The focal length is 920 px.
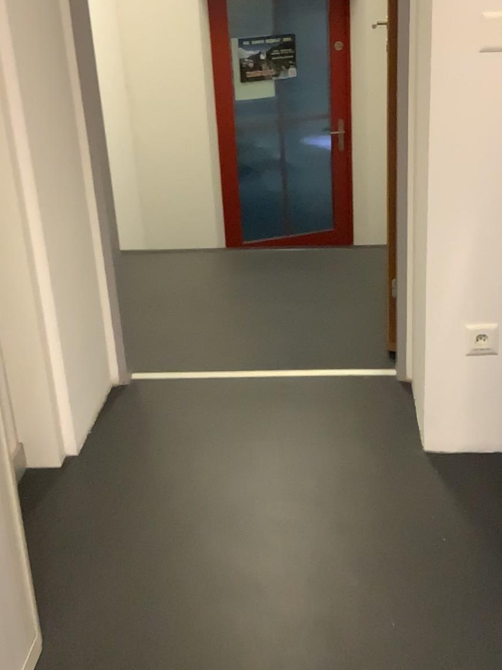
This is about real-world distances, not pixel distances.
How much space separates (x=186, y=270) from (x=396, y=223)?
156 centimetres

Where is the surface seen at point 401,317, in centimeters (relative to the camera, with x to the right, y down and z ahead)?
(45, -5, 275)

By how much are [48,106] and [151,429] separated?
3.24 feet

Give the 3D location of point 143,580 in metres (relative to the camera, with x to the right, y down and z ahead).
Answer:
(-0.25, 0.57, 2.17)

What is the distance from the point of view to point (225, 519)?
2.36 metres

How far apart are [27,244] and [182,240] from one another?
8.54 feet

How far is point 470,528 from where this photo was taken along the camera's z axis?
2.26 meters

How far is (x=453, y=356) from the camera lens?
250 centimetres

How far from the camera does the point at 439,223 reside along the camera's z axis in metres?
2.42

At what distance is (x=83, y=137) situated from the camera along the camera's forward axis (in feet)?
8.83

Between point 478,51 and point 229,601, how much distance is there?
1394 mm

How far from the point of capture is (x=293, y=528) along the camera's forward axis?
2.31m

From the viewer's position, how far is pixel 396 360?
291 cm

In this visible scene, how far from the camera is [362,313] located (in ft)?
11.5

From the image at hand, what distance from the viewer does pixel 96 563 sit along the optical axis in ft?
7.36

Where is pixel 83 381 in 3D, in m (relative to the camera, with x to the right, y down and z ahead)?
(-0.51, 0.14, 2.82)
